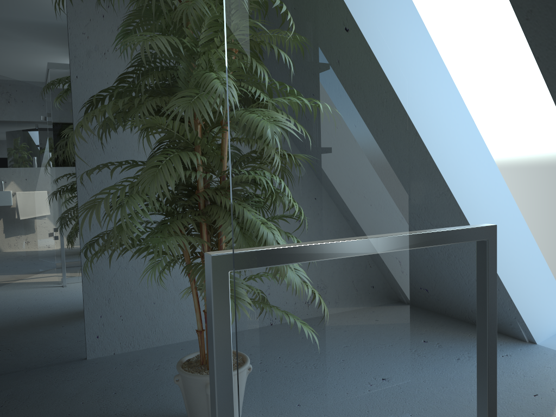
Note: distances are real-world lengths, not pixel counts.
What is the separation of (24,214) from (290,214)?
7.45 ft

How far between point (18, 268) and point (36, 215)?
29cm

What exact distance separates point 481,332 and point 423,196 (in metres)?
0.28

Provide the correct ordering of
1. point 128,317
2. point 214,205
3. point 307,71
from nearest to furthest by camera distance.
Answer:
point 307,71, point 214,205, point 128,317

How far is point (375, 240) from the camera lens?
735 mm

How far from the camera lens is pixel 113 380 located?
2.37 meters

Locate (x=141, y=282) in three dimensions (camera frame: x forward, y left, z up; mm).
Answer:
(2780, 785, -425)

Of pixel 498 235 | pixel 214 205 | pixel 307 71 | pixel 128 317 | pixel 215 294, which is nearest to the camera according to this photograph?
pixel 307 71

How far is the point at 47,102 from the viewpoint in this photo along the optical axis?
253 cm

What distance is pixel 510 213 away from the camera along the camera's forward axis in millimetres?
874

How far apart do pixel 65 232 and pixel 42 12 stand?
1.15 metres

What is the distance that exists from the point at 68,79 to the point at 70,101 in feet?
0.40

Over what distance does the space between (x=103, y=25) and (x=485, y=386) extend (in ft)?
8.41

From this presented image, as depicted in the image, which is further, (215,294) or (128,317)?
(128,317)

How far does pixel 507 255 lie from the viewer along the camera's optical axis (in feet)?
2.88

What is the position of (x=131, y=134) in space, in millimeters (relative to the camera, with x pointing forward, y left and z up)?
(2715, 828, 418)

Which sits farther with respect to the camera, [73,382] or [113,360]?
[113,360]

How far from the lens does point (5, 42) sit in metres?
2.43

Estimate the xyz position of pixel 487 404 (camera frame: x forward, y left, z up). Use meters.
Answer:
(0.87, -0.38, -0.35)

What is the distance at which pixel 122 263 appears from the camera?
107 inches

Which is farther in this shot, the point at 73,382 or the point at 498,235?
the point at 73,382

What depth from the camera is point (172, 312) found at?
2869 millimetres

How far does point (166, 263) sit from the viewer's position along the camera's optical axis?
1952mm
